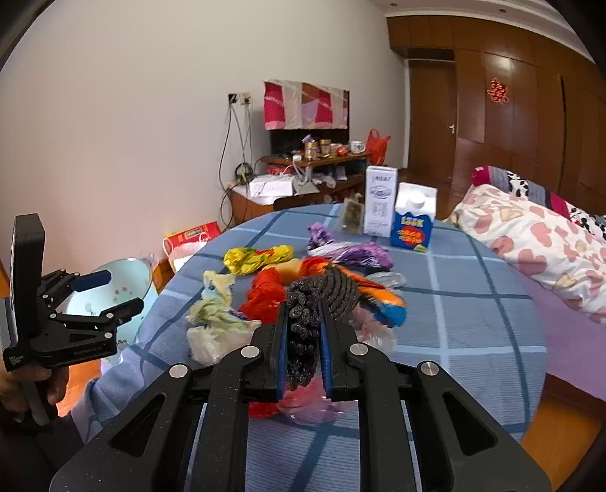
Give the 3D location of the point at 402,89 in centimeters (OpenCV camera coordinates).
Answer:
(168.5, -260.0, 291.1)

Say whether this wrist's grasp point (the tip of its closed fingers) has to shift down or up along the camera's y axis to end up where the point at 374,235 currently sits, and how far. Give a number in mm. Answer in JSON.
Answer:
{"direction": "up", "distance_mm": 63}

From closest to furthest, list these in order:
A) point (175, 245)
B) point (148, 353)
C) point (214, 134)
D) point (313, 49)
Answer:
point (148, 353)
point (175, 245)
point (214, 134)
point (313, 49)

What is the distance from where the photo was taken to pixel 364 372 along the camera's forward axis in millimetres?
66

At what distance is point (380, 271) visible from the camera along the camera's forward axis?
34.0 centimetres

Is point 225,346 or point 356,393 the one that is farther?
point 225,346

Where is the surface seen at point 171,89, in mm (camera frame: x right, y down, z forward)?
(-780, -968, 1019)

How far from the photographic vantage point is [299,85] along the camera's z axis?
1409 mm

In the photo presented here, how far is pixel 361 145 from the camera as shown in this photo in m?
1.754

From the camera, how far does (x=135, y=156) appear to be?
3.413 ft

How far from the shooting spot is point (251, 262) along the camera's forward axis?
34.0cm

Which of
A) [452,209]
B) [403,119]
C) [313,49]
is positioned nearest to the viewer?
[313,49]

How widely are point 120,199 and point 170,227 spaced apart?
1.315 feet

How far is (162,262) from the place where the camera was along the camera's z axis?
130.0 centimetres

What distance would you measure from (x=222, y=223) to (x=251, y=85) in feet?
3.459

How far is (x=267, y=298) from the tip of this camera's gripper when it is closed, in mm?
129

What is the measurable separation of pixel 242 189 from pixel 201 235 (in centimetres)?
41.3

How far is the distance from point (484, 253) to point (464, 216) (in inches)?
14.15

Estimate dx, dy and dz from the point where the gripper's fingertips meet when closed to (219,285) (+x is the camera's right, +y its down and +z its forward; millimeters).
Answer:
(-90, 4, 118)

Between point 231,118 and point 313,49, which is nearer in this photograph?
point 231,118

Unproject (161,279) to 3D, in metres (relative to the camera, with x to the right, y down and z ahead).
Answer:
(-0.808, 0.184, 1.194)

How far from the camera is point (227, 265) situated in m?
0.333

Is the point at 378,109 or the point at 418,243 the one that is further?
the point at 378,109

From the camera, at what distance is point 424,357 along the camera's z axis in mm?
205

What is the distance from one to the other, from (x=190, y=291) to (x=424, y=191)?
0.413 m

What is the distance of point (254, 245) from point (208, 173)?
124.0 centimetres

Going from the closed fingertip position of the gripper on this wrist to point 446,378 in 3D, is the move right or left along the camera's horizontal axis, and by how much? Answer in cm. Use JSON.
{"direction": "right", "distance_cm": 4.6}
